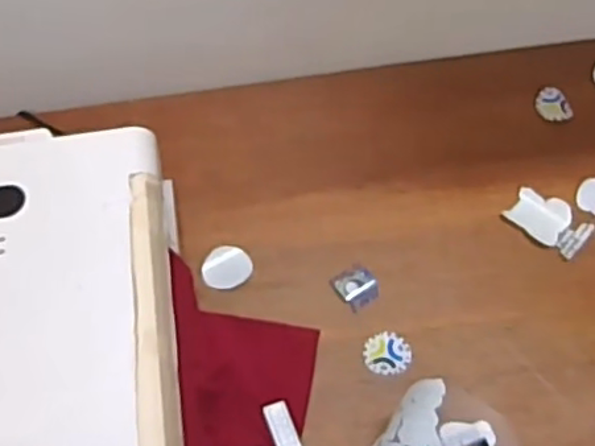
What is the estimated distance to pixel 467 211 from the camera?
979 millimetres

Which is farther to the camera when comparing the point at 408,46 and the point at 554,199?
the point at 408,46

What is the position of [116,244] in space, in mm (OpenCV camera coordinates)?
(-191, 23, 774)

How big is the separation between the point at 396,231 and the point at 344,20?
356 millimetres

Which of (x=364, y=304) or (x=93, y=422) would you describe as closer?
(x=93, y=422)

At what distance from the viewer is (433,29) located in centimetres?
110.6

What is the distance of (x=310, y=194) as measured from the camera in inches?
40.30

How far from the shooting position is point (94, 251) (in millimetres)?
767

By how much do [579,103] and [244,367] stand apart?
0.615 metres

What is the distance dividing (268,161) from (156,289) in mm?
366

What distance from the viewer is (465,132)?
1.048 m

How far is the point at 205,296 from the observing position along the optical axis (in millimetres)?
921

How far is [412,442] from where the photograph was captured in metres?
0.781

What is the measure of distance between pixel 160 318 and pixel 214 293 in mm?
188

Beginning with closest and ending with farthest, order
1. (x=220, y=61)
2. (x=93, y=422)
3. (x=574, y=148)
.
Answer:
(x=93, y=422) < (x=574, y=148) < (x=220, y=61)

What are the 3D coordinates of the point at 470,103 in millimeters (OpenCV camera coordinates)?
(249, -172, 1076)

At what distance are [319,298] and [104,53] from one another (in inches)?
20.66

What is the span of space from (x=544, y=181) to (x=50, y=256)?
2.131 ft

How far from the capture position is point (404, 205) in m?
0.990

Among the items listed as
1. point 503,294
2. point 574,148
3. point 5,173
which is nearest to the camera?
point 5,173

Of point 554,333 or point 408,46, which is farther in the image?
point 408,46

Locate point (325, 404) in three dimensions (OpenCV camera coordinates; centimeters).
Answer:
(3.2, 21.1, 86.2)

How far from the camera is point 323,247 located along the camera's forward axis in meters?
0.967
